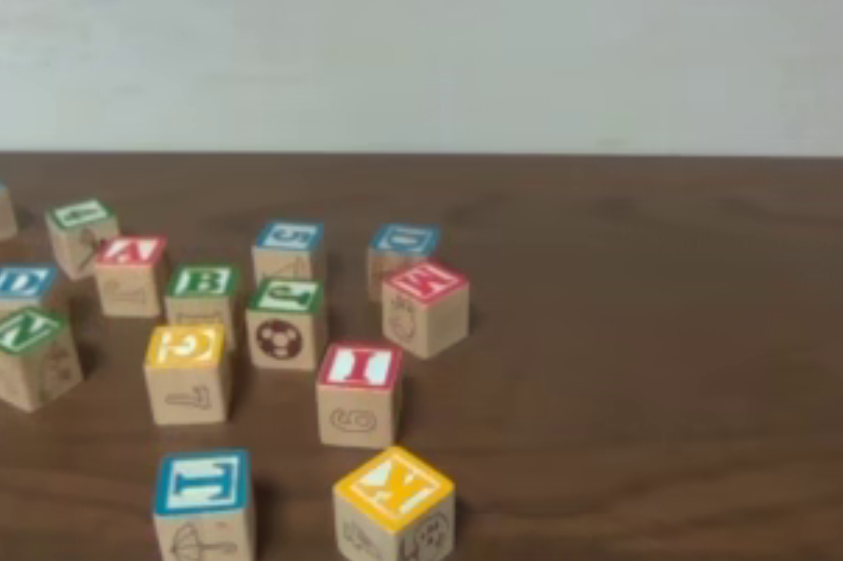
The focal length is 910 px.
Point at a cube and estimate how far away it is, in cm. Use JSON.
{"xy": [127, 255], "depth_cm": 44.2}
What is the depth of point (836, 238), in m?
0.515
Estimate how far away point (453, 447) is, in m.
0.367
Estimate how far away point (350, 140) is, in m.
0.621
